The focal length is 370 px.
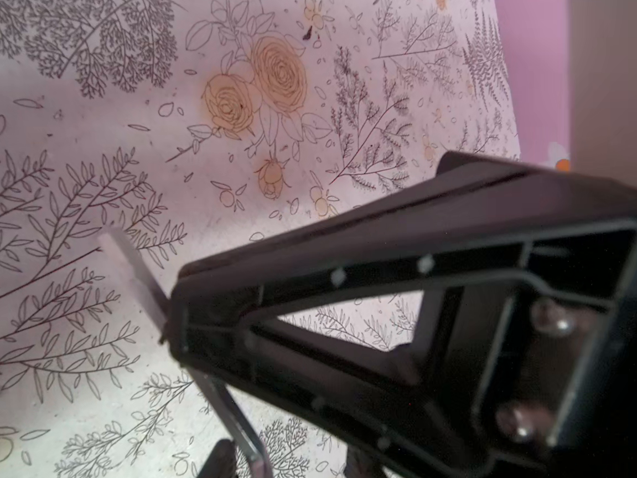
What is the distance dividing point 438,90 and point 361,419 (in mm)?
321

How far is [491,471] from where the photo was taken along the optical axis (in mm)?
75

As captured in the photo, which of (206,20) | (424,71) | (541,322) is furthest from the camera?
(424,71)

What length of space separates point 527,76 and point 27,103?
56.4 centimetres

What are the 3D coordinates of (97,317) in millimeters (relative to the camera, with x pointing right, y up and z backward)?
(-82, -27, -131)

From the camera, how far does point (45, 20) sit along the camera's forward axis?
0.416 feet

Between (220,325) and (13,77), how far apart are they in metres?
0.117

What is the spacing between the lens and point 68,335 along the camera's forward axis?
124mm

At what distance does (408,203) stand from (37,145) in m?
0.125

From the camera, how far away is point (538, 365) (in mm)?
71

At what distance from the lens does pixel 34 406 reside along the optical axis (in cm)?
11.6

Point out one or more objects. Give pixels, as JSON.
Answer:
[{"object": "hex key", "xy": [140, 273]}]

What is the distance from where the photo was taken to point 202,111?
16.9 centimetres

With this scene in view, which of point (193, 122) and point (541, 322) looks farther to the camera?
point (193, 122)

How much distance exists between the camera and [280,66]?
206 millimetres

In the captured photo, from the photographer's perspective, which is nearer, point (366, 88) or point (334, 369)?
point (334, 369)

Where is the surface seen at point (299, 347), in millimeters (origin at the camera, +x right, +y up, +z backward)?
(-5, -23, -83)

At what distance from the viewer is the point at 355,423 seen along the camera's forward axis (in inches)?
3.05
